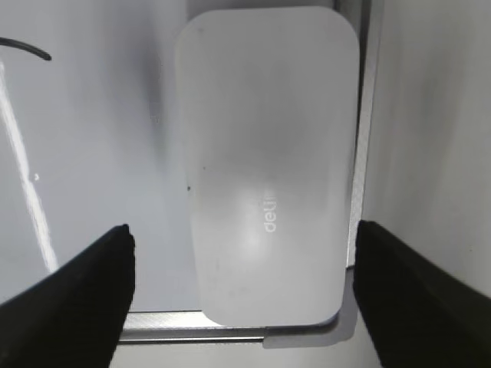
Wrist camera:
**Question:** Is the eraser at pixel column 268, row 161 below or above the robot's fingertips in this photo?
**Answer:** above

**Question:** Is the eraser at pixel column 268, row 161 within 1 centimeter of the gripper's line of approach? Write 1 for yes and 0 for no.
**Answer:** 0

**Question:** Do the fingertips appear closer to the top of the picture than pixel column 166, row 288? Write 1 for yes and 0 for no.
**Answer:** 1

